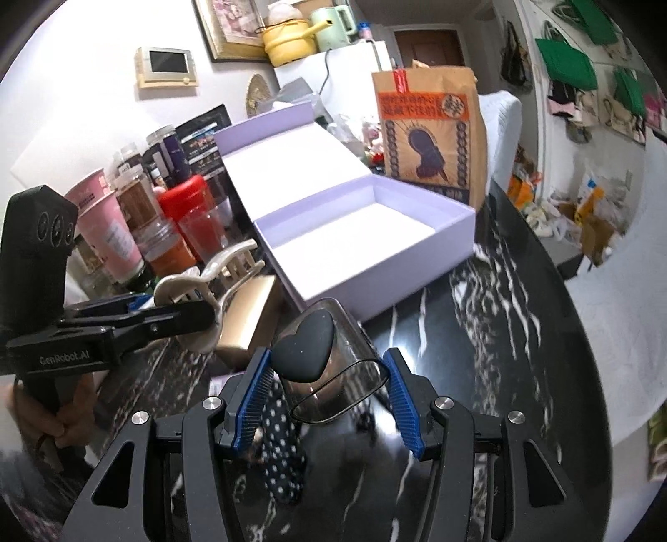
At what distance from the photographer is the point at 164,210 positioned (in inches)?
14.74

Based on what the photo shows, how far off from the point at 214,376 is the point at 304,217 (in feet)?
0.90

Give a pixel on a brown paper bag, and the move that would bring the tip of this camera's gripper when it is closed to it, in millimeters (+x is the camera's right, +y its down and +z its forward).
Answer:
[429, 133], offset (143, -252, 171)

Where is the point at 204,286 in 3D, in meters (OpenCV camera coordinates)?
(-0.075, 0.001, 0.143)

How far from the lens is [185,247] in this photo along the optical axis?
39.2 cm

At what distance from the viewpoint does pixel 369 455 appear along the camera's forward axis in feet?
0.50

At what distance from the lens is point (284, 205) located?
1.254 ft

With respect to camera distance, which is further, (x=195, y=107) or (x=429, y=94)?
(x=195, y=107)

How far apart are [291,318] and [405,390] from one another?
0.20 meters

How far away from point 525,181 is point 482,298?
181.1 cm

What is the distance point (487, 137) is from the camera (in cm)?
47.0

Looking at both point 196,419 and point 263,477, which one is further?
point 263,477

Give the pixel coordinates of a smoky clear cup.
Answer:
(333, 375)

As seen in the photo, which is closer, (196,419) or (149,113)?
(196,419)

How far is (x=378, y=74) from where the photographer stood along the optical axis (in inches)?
10.79

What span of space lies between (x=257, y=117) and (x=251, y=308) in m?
0.41

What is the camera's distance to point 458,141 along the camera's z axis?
0.913 ft

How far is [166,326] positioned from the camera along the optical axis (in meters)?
0.12

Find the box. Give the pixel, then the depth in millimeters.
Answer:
[367, 233], 369 millimeters

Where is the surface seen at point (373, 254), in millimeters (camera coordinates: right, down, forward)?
(58, -38, 326)

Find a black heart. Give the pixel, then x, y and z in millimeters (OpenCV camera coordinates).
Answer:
(304, 350), at (-9, 26, 97)
